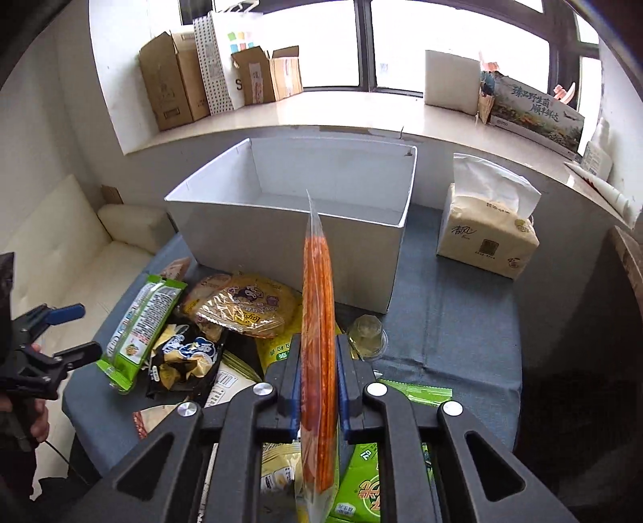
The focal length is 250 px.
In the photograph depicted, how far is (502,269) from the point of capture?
0.884 ft

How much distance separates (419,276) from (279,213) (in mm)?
192

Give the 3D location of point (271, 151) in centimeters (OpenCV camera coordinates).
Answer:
(-7.9, -22.1, 38.4)

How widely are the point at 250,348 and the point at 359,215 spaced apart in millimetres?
256

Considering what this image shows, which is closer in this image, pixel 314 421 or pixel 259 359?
pixel 314 421

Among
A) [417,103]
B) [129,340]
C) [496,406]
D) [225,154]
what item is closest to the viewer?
[496,406]

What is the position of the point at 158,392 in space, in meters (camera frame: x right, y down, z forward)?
(-0.167, 0.120, 0.203)

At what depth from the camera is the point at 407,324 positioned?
0.255 m

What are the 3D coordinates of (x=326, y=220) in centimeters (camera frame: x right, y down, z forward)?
(0.8, -4.7, 19.9)

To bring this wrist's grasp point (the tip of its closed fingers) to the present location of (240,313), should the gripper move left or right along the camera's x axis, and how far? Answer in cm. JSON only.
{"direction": "left", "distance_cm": 7.3}

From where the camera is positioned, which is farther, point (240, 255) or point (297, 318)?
point (240, 255)

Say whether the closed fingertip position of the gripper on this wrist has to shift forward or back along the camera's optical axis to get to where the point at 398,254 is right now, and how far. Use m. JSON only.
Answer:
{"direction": "forward", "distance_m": 0.069}

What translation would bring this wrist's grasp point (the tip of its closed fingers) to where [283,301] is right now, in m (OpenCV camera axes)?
(-0.035, -0.012, 0.125)

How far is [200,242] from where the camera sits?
11.94 inches

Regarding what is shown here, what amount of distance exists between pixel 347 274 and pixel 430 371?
12.9cm

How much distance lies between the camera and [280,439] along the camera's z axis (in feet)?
0.204

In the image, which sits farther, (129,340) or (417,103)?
(417,103)

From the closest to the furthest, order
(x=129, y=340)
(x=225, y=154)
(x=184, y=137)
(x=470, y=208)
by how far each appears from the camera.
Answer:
(x=129, y=340) → (x=470, y=208) → (x=225, y=154) → (x=184, y=137)

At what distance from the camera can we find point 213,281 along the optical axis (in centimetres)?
30.0

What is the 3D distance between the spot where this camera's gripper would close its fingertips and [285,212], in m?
0.126

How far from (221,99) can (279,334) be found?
801 millimetres

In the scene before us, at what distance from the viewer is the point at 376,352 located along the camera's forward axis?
235 millimetres

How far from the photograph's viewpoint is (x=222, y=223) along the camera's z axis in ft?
0.828

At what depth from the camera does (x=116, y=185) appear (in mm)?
779

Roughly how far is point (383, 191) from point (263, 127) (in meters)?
0.261

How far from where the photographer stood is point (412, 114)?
42.0 cm

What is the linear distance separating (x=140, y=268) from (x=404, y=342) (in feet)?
3.066
